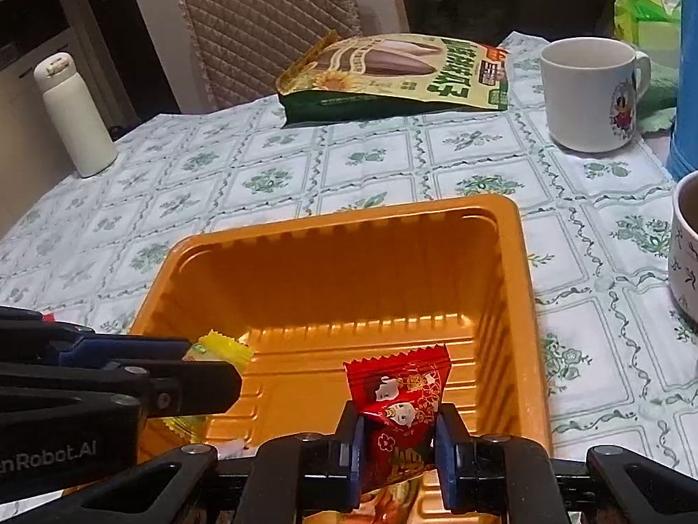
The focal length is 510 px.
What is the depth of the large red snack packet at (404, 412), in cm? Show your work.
True span: about 3.3 cm
Opposite edges: (396, 355), (413, 475)
Span in the image = sqrt((413 - 396)^2 + (475 - 355)^2) = 121 px
Depth = focal length * true span / span in the image = 510 * 3.3 / 121 = 13.9 cm
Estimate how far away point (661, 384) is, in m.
0.24
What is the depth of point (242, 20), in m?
1.07
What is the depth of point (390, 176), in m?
0.43
